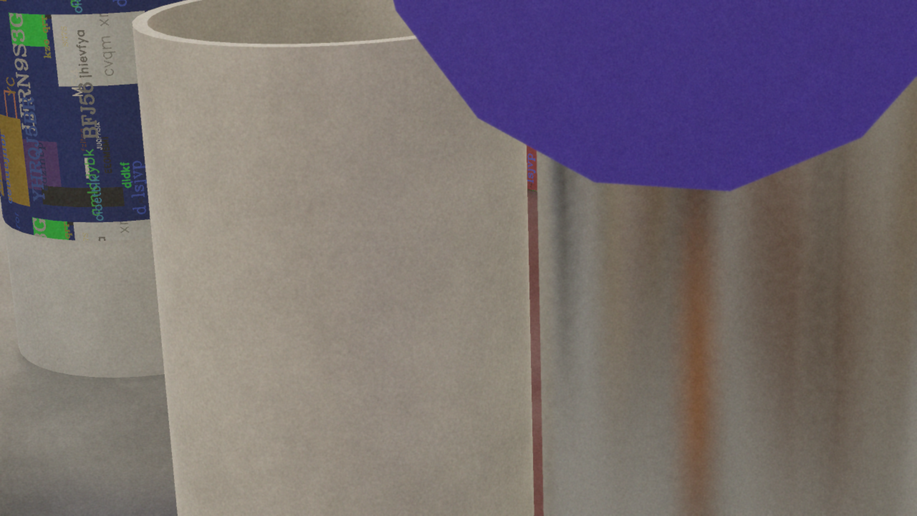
**Question:** How far off is the mug at [332, 266] from the spot at [438, 17]? In meters, please. Round it. Format: JSON
**Answer:** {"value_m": 0.15}

**Question:** Depth estimate for the mug at [332, 266], please. In meters, please. Round it. Format: JSON
**Answer:** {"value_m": 0.32}

**Question:** the depth at the spot at [438, 17]? In meters, please. Round it. Format: JSON
**Answer:** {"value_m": 0.17}

**Question:** Estimate how far from the lens the spot at [51, 318] is. In meters, please. Round it. Format: JSON
**Answer:** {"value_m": 0.46}

